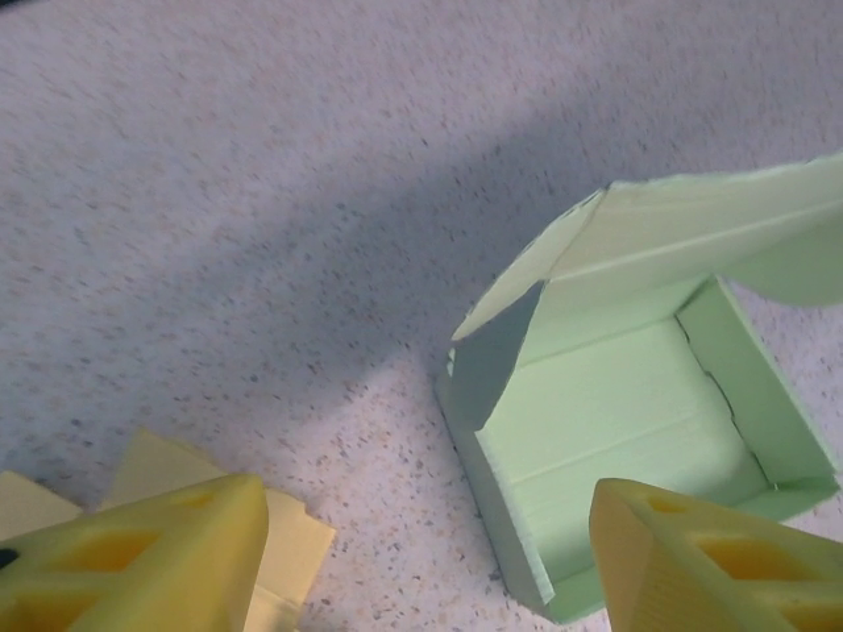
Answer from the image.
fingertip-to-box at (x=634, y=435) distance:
19.9 cm
